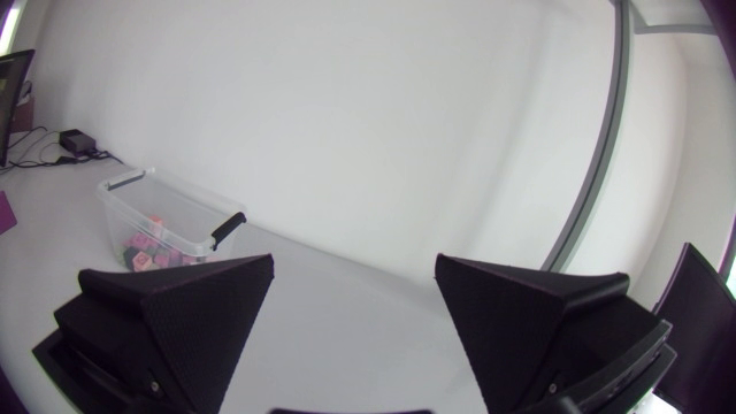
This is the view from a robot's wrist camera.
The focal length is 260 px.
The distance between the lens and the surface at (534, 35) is 57.9 cm.
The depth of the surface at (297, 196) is 74.8 cm.
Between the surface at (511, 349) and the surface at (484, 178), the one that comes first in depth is the surface at (511, 349).
